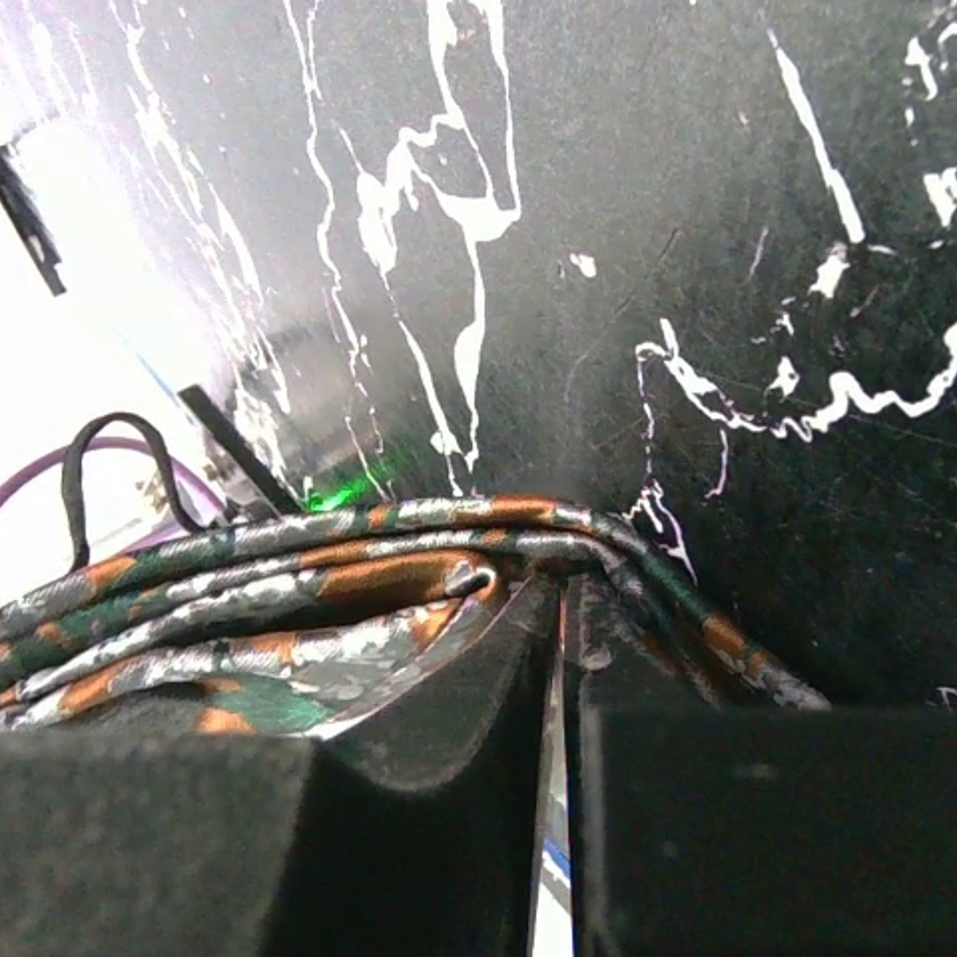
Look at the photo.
For the fabric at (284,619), what's the left/right correction for the gripper (centimeters)? No need to be exact. Answer: 4 cm left
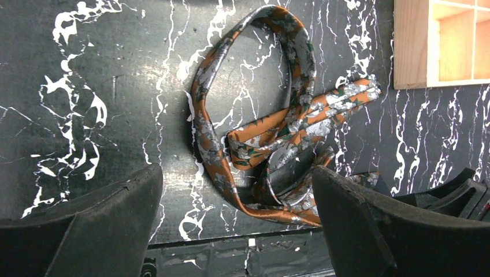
For the fabric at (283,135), what's the left/right correction for the gripper (centimeters)? No need to be exact. Answer: 5 cm right
